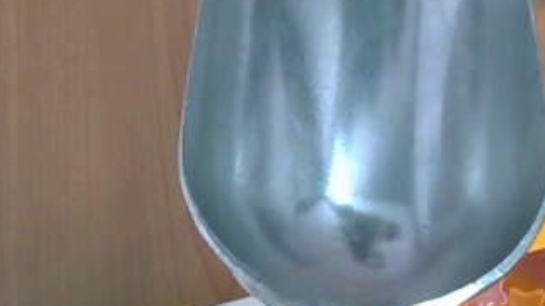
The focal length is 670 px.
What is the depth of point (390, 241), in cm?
10.6
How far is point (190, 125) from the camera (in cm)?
10.7
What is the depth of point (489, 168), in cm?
10.9
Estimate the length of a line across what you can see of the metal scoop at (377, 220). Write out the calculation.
Physical span ≈ 5.1 cm
Edges: (197, 220), (540, 220)
Span in pixels = 540 − 197 = 343 px
